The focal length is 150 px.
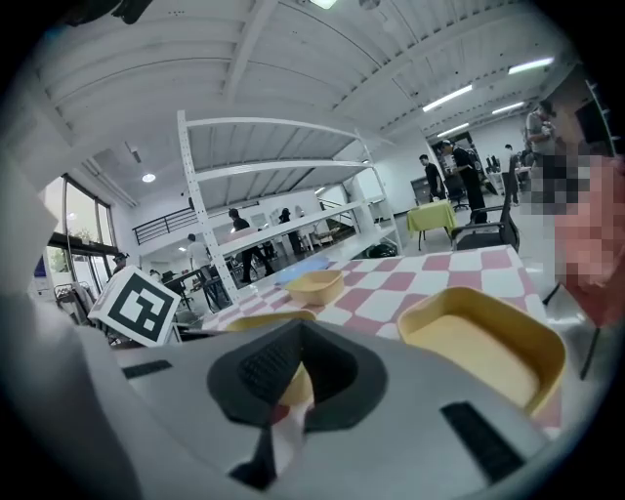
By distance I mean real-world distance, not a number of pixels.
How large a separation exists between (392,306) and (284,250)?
15.326 ft

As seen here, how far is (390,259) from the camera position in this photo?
43.1cm

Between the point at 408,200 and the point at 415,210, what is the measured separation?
282.3 centimetres

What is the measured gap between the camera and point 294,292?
15.67 inches

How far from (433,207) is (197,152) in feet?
9.409

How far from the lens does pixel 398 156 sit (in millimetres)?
3816

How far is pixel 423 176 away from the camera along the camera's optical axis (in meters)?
3.558

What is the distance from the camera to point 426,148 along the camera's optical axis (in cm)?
324.1

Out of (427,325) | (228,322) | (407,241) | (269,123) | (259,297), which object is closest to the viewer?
(427,325)

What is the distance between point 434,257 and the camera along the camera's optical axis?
1.028 feet

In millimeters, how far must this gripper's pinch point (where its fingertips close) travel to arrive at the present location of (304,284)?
380

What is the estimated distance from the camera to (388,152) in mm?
3971

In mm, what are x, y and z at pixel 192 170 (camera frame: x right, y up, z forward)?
(-611, 430, 634)

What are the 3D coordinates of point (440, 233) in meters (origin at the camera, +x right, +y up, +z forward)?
(2.632, 0.291, 2.251)

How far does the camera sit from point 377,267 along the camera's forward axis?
1.376 feet

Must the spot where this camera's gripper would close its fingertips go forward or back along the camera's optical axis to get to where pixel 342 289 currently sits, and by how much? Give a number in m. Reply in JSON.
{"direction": "forward", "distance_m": 0.261}

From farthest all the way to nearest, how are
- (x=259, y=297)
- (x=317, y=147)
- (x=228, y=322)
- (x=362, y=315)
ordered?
(x=317, y=147) → (x=259, y=297) → (x=228, y=322) → (x=362, y=315)

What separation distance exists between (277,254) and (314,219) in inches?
159.45

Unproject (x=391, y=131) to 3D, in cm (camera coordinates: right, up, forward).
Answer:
(234.1, 319.6, 303.4)

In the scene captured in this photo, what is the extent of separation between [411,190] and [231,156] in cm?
499.3

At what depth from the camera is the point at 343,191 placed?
7.156ft

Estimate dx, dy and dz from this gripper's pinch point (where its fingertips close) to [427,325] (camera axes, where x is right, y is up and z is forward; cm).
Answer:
(17.0, -4.9, 4.3)

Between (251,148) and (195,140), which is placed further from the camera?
(251,148)

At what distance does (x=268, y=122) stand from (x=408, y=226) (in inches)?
92.61

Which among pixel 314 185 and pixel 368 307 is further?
pixel 314 185

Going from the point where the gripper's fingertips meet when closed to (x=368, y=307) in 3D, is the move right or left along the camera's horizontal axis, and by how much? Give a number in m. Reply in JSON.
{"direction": "right", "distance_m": 0.131}

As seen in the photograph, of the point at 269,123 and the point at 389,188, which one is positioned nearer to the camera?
the point at 269,123
